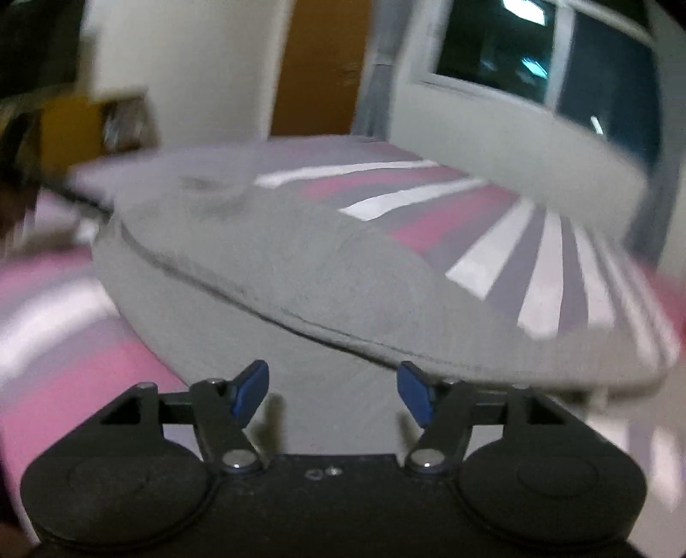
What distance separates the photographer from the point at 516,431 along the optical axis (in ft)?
0.201

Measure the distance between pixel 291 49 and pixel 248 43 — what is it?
36.3 centimetres

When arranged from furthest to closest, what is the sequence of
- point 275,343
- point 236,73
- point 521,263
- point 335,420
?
1. point 236,73
2. point 521,263
3. point 275,343
4. point 335,420

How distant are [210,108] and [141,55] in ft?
2.365

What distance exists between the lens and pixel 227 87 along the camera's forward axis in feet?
6.240

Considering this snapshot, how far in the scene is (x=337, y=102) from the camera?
2.012 m

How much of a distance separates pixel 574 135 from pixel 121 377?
2.161 m

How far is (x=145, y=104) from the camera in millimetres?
1341

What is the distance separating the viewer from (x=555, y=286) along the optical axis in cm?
45.1

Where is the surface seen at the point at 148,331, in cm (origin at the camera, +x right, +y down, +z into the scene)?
(-15.3, 3.0, 22.2)

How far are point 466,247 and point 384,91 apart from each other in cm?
170.6

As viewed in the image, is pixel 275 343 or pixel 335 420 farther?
pixel 275 343

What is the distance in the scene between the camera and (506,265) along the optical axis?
473mm

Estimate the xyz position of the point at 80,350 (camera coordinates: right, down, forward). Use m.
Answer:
(-0.213, 0.047, 0.196)

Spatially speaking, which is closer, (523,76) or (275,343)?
(275,343)

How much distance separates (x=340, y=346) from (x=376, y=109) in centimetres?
197.4

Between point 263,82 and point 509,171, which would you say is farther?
point 263,82

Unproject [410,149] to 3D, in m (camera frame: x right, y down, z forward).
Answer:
(0.475, -0.960, 1.919)

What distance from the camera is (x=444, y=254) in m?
0.453

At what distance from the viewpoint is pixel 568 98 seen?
125.2 cm

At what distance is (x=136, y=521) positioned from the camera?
0.108ft

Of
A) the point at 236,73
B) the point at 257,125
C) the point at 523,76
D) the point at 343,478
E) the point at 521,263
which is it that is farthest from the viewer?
the point at 257,125

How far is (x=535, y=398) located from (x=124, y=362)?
257mm
